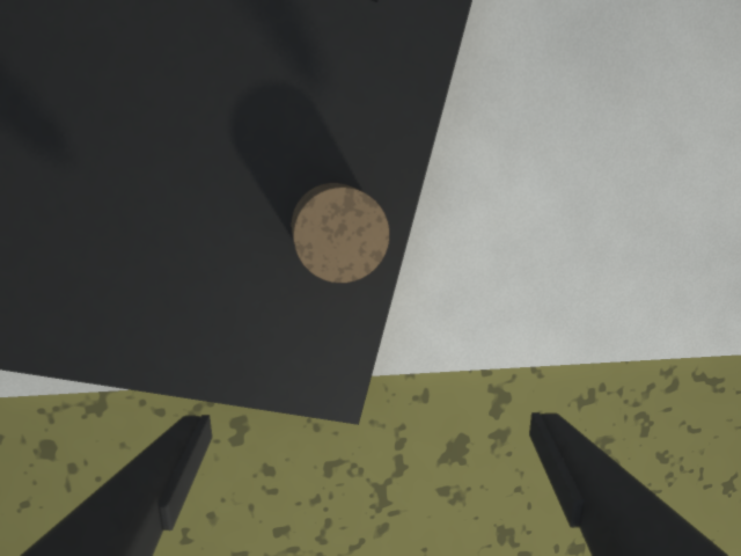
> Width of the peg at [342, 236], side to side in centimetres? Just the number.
2.0
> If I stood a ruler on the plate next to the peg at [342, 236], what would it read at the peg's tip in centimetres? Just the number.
1.6
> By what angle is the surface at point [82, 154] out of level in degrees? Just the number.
0
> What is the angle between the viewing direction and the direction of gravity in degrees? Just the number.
17
